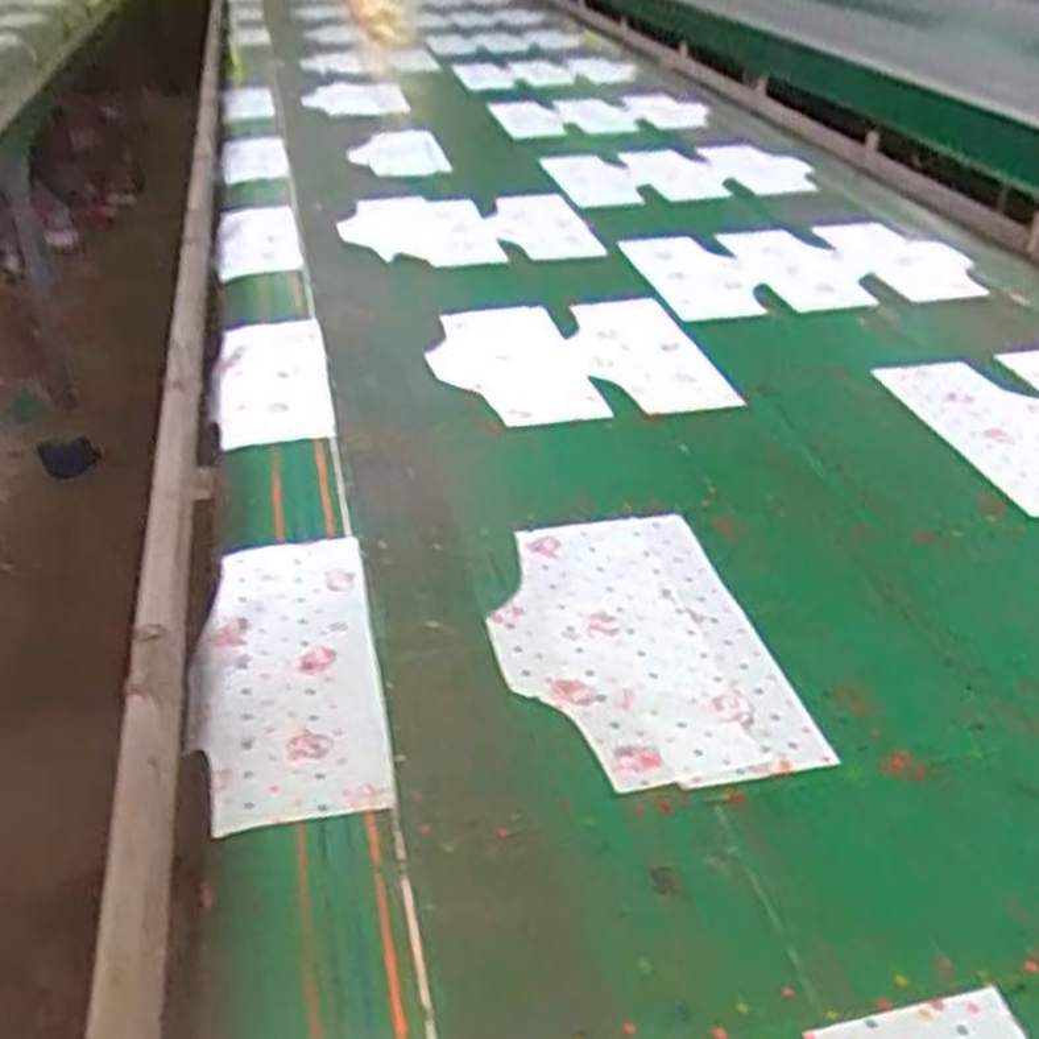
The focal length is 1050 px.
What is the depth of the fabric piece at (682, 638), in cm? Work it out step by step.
Edges: (516, 534), (837, 762)
Actual span ≈ 32.2 cm
Apparent span = √((837 − 516)² + (762 − 534)²) = 394 px
Distance from the camera = focal length × actual span / apparent span = 1050 × 32.2 / 394 = 85.8 cm
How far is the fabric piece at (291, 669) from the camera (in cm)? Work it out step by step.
Edges: (258, 547), (301, 821)
Actual span ≈ 22.0 cm
Apparent span = √((301 − 258)² + (821 − 547)²) = 277 px
Distance from the camera = focal length × actual span / apparent span = 1050 × 22.0 / 277 = 83.4 cm
